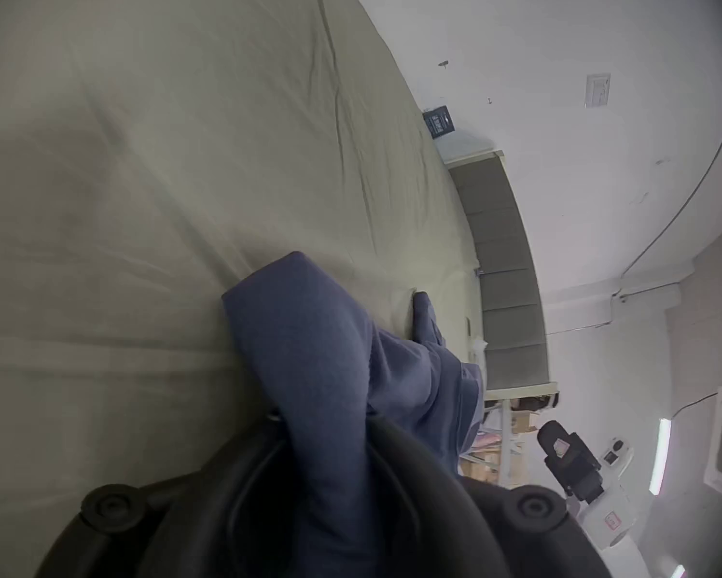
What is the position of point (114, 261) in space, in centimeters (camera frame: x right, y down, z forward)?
(-8.2, -0.9, 6.6)

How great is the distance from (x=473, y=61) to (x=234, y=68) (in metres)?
1.197

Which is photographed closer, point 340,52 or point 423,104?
point 340,52

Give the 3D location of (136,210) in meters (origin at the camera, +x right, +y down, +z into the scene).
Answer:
(-0.080, -0.028, 0.074)

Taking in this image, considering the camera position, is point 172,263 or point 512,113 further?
point 512,113

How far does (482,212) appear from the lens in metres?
1.212

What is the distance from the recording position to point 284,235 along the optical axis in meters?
0.144

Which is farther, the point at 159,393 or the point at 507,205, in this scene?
the point at 507,205

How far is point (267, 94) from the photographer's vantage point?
0.468ft

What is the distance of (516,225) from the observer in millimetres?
1131

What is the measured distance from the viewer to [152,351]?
0.075 m

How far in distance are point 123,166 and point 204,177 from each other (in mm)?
38

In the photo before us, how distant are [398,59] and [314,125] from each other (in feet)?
3.371

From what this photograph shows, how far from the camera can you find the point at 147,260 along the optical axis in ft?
0.253

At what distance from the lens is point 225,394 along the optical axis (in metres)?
0.099

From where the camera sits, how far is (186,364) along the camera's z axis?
0.283 ft

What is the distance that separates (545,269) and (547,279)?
0.117m

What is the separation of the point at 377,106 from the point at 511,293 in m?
0.997

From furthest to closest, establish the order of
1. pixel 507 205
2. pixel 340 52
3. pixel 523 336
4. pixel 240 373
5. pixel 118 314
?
pixel 507 205 > pixel 523 336 > pixel 340 52 > pixel 240 373 > pixel 118 314

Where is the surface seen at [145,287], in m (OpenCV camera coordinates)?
(-0.075, 0.000, 0.076)

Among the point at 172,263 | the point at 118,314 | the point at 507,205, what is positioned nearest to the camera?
the point at 118,314

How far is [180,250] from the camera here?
90 millimetres

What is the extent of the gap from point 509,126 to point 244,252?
155.8cm
